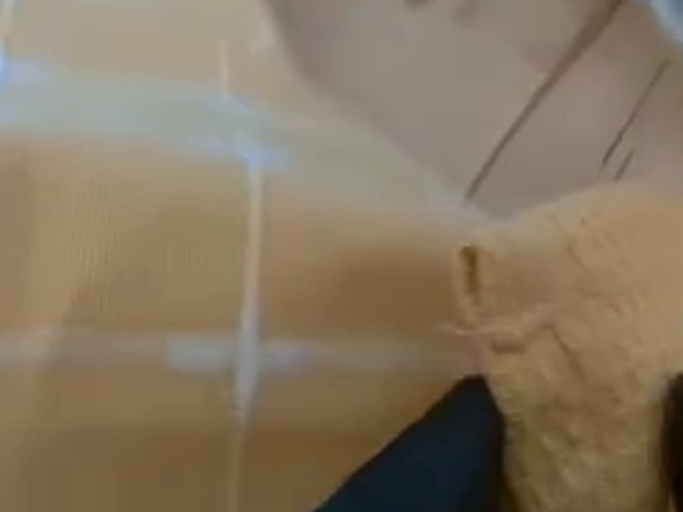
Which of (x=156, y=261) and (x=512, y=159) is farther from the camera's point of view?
(x=512, y=159)

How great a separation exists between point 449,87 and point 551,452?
0.464ft

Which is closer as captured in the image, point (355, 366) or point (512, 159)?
point (355, 366)

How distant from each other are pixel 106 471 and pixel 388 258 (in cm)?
4.2

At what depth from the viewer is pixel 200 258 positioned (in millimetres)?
114

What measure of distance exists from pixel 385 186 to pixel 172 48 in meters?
0.05

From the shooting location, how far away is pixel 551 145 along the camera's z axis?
0.21 m

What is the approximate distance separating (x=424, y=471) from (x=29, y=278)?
55mm

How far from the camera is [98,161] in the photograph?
0.12 meters

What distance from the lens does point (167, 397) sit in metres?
0.11

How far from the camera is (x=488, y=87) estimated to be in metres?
0.22

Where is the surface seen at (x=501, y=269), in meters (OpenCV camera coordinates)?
(0.018, 0.002, 0.098)

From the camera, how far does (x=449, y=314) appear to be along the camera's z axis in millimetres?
114

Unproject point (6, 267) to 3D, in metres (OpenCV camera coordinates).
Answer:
(-0.037, 0.001, 0.109)

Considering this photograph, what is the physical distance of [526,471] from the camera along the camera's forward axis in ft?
0.31

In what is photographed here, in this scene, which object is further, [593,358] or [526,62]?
[526,62]

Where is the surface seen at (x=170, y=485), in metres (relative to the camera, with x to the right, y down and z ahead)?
(-0.019, 0.026, 0.106)

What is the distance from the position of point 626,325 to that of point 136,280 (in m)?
0.06

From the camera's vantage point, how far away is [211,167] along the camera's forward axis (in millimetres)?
121

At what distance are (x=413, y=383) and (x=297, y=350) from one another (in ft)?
0.05

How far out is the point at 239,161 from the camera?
12.4cm
